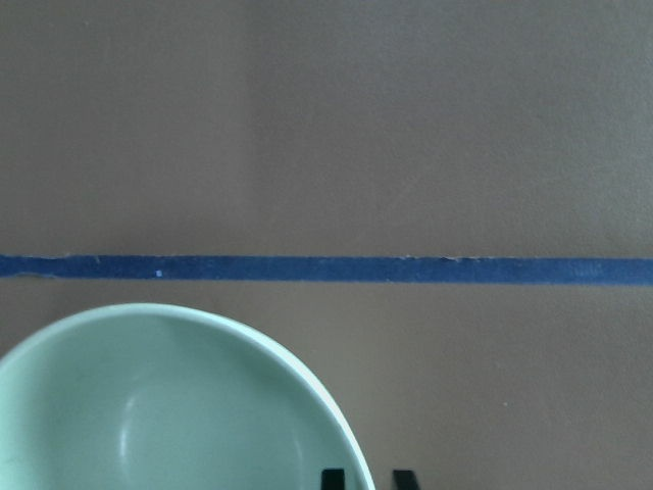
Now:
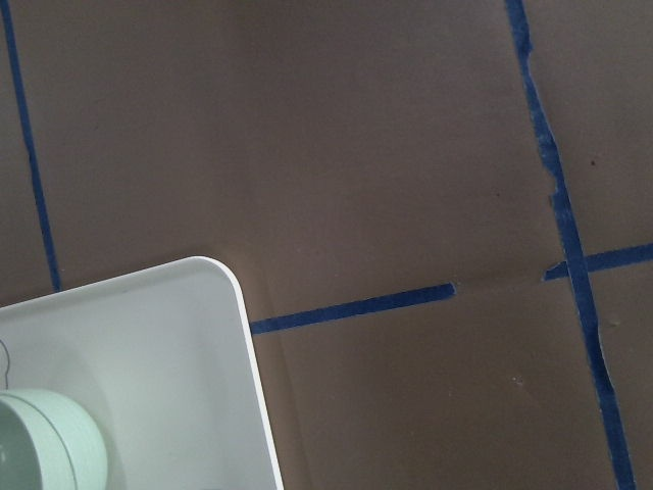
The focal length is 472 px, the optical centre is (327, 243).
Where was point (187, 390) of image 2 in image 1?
out of view
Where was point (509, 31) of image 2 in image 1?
out of view
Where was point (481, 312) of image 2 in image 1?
out of view
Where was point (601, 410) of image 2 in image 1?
out of view
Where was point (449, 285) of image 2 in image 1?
out of view
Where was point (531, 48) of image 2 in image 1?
out of view
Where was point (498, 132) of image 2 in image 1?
out of view
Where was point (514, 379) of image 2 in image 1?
out of view
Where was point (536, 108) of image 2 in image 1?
out of view
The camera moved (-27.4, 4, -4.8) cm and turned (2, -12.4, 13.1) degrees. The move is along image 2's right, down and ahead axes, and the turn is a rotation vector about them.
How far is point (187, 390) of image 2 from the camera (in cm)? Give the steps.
Match in image 1: out of view, so can't triangulate
Depth ≈ 36.6 cm
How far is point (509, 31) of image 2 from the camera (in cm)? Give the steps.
Match in image 1: out of view, so can't triangulate
Depth ≈ 29.3 cm
